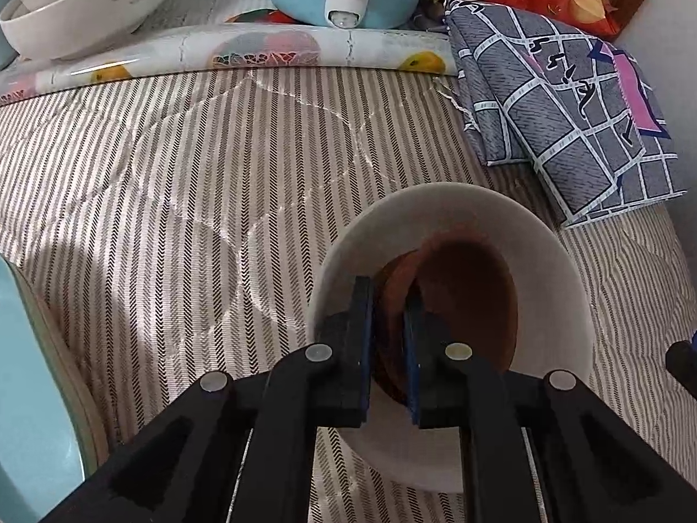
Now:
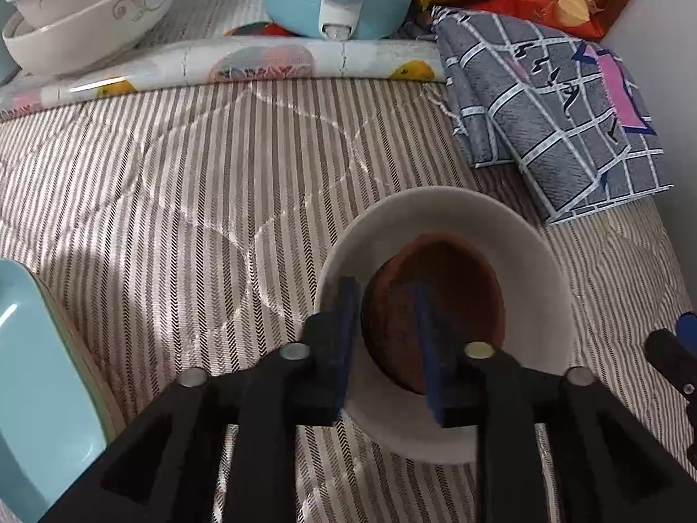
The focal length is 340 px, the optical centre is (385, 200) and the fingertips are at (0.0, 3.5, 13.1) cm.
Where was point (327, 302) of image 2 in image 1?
[334, 303]
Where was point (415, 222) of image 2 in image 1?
[424, 221]
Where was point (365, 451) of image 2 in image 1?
[361, 470]
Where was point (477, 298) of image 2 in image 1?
[492, 303]
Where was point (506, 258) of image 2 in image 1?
[521, 261]
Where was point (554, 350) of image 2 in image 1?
[568, 360]
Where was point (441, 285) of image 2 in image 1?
[451, 291]
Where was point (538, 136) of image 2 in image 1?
[555, 134]
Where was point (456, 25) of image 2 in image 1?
[470, 15]
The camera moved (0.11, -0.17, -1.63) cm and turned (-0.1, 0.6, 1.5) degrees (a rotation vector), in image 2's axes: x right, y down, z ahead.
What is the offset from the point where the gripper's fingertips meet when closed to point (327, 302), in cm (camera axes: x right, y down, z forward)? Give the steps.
Match in image 1: (334, 303)
Lens distortion: small
Corrected for the turn = (334, 303) rotated by (0.1, -0.6, -1.5) degrees = (333, 304)
Parallax in x = 333 − 327 = 6 px, too small to triangulate
Depth by eye ≈ 11.8 cm
Right of the camera ≈ -2.1 cm
Down from the camera ≈ 3.7 cm
Offset = (right, down, depth) − fingertips = (-2.1, 3.7, 11.8) − (0.0, 3.5, 13.1) = (-2.1, 0.2, -1.3) cm
Between the fingers? maybe
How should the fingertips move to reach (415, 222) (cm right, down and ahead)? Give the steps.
Match in image 1: (424, 221)
Lens distortion: small
Corrected for the turn = (424, 221) rotated by (0.1, -0.6, -1.5) degrees = (421, 219)
Parallax in x = 421 − 415 = 6 px, too small to triangulate
Depth by eye ≈ 15.8 cm
Right of the camera = (x − centre x) × depth ÷ focal length = (415 − 385) × 15.8 ÷ 340 = 1.4 cm
Down from the camera = (y − centre y) × depth ÷ focal length = (222 − 200) × 15.8 ÷ 340 = 1.0 cm
Offset = (right, down, depth) − fingertips = (1.4, 1.0, 15.8) − (0.0, 3.5, 13.1) = (1.4, -2.5, 2.7) cm
Between the fingers? no
